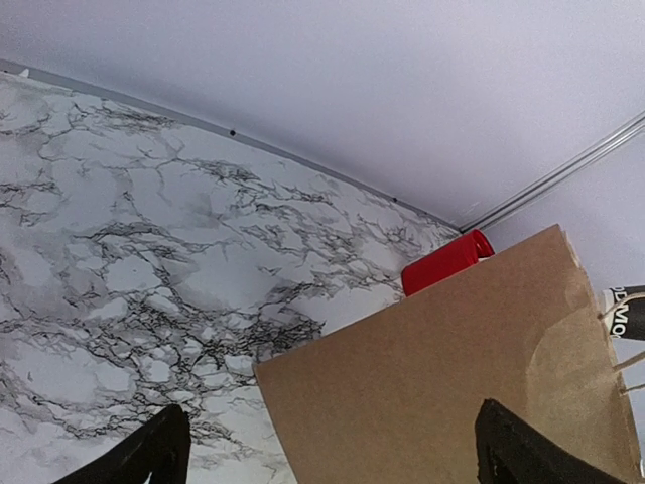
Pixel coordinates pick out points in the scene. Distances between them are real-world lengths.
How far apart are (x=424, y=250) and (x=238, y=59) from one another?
0.532 m

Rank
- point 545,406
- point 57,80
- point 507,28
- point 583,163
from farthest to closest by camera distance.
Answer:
point 583,163 > point 507,28 > point 57,80 > point 545,406

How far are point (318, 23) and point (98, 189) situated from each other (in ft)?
1.121

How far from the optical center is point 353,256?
0.545 m

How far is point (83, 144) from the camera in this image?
1.029 ft

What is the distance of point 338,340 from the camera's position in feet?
0.882

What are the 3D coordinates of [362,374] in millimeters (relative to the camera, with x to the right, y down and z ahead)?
(26, 97, 251)

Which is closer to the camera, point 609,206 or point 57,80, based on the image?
point 57,80

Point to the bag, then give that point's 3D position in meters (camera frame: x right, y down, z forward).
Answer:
(454, 373), at (0.081, 0.080, 0.199)

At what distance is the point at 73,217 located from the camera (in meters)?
0.277

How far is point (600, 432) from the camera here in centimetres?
13.0

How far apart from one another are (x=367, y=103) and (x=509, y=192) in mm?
557

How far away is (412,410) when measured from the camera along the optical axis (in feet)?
0.716

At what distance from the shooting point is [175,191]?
1.245ft

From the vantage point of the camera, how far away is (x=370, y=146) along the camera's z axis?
24.38 inches

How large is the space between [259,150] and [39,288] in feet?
1.242

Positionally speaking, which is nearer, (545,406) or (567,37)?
(545,406)

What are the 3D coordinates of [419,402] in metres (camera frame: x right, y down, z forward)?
(0.063, 0.107, 0.215)
